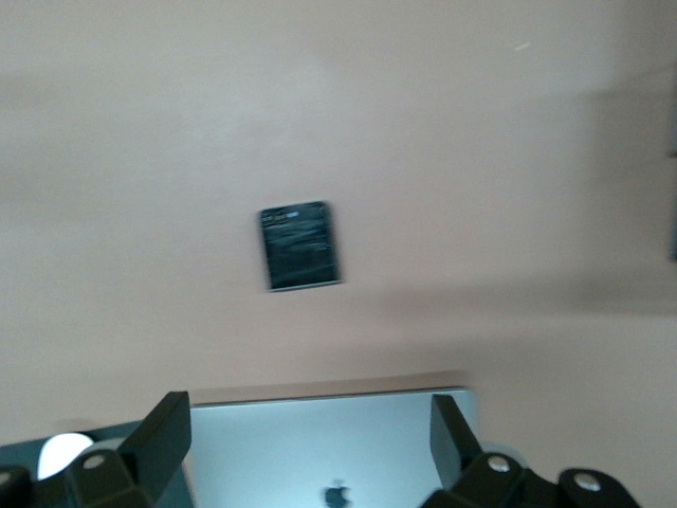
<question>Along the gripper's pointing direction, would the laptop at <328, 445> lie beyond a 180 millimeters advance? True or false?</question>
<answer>True</answer>
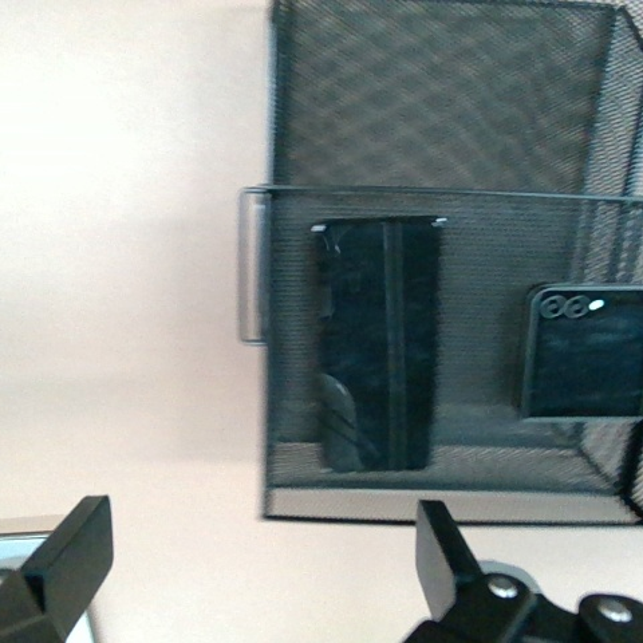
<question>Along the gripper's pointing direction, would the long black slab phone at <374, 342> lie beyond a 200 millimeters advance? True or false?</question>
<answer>False</answer>
